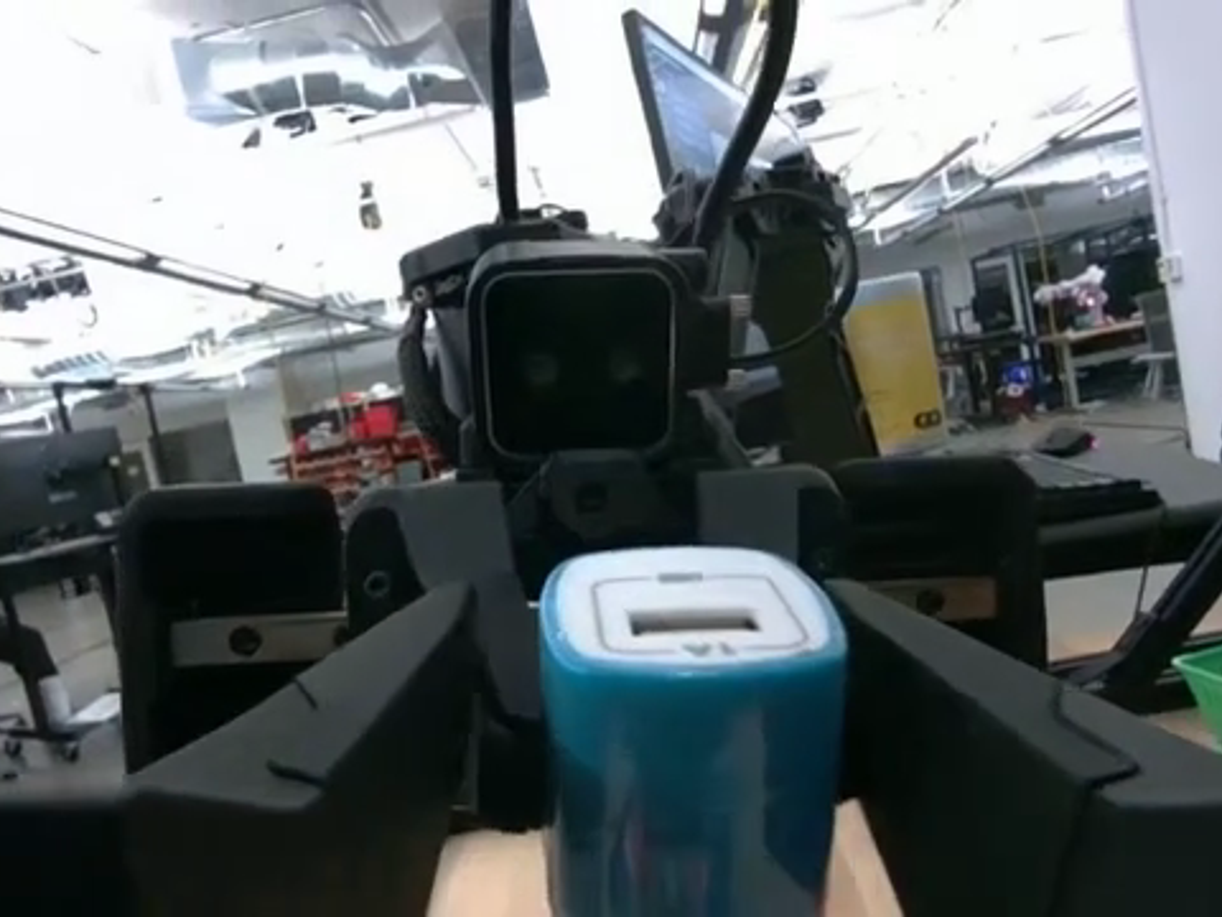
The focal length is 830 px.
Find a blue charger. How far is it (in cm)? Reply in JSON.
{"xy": [691, 632], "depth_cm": 7.6}
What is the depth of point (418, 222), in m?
4.480
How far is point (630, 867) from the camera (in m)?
0.075
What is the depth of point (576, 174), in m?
4.005
